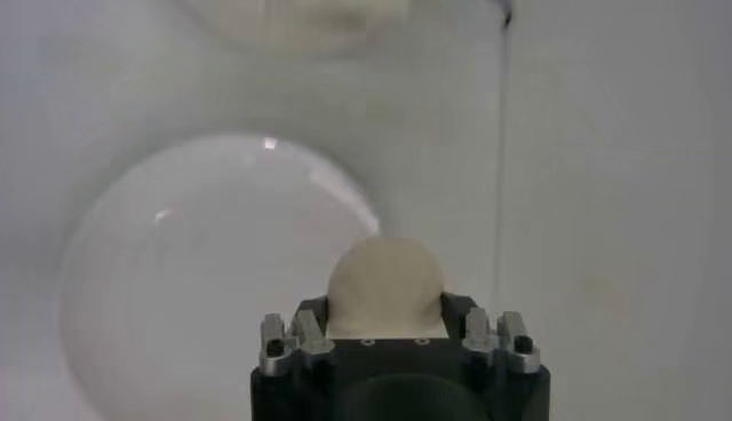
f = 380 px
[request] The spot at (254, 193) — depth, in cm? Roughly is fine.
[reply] 39
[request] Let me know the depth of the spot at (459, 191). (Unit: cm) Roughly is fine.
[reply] 50
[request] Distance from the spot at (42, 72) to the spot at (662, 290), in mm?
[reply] 593
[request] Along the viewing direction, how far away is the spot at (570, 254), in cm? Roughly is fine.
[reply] 43
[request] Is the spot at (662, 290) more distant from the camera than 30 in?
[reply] No
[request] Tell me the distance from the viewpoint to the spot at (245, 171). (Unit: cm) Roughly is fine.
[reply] 38
